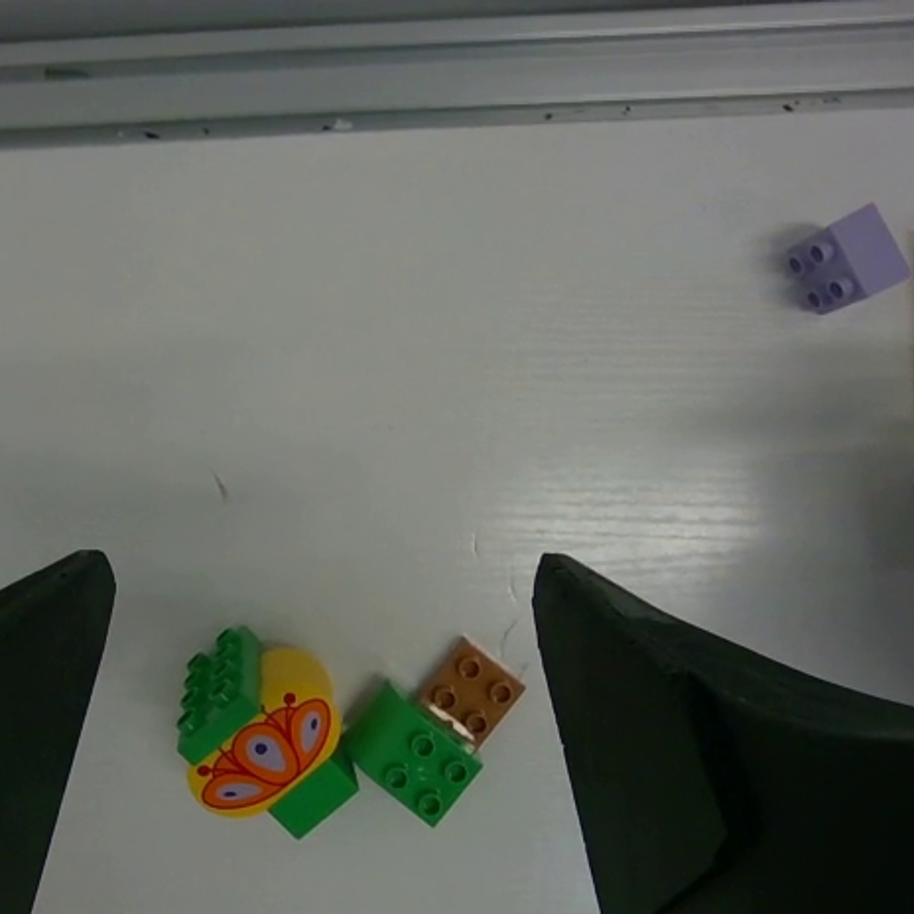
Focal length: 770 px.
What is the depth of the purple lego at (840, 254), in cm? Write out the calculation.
Actual span ≈ 3.0 cm
Opposite edges: (827, 228), (864, 297)
Span in the image = √((864 - 827)² + (297 - 228)²) = 78 px
Distance from the camera = focal length · actual span / span in the image = 770 · 3.0 / 78 = 29.6 cm
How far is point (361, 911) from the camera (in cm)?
32.2
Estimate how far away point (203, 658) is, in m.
0.316
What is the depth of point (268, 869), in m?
0.325
